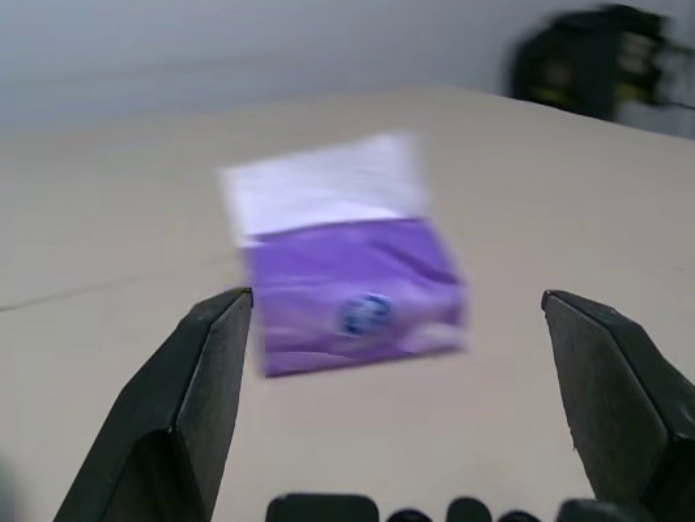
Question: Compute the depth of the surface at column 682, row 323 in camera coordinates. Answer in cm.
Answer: 33.5

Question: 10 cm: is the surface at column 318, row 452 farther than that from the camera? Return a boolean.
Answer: True

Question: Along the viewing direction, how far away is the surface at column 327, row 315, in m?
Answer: 0.276

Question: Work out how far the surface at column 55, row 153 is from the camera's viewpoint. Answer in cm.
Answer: 84.9

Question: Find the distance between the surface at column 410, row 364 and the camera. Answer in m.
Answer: 0.308

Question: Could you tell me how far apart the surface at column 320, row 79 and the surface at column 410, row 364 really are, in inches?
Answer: 49.6

